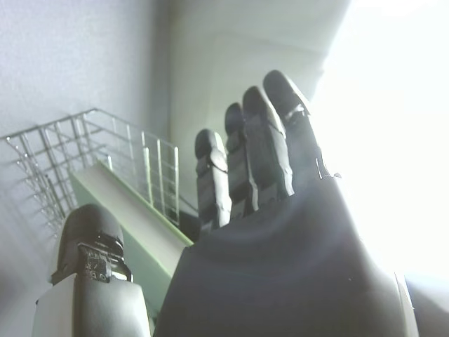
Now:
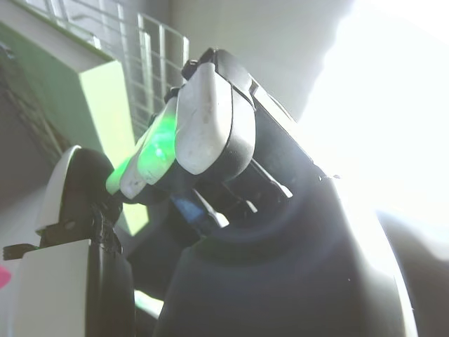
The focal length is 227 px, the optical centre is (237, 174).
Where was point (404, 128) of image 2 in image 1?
[378, 190]
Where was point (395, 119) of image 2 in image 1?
[368, 182]
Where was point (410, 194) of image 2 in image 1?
[403, 249]
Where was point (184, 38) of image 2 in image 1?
[175, 148]
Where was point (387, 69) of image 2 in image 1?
[350, 144]
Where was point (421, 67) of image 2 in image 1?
[377, 140]
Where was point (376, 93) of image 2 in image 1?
[345, 163]
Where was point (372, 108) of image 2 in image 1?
[346, 175]
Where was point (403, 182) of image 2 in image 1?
[392, 237]
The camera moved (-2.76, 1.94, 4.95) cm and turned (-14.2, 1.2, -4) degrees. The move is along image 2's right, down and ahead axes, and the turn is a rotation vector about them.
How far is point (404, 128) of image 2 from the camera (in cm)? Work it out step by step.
Match in image 1: (378, 190)
Lens distortion: small
Without the rotation = (378, 190) rotated by (14.2, -1.2, 4) degrees = (373, 143)
Parallax in x = 373 - 404 = -31 px
Pixels from centre = 373 - 237 = 136 px
Depth = (focal length * move right - pixels from centre * move ahead) / parallax = (227 * (-2.76) - 136 * 4.95) / (-31) = (-626.52 - 673.2) / (-31) = -1299.72 / (-31) = 41.9 cm
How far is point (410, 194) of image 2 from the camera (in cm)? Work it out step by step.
Match in image 1: (403, 249)
Lens distortion: small
Without the rotation = (403, 249) rotated by (14.2, -1.2, 4) degrees = (384, 200)
Parallax in x = 384 - 410 = -26 px
Pixels from centre = 384 - 237 = 147 px
Depth = (focal length * move right - pixels from centre * move ahead) / parallax = (227 * (-2.76) - 147 * 4.95) / (-26) = (-626.52 - 727.65) / (-26) = -1354.17 / (-26) = 52.1 cm
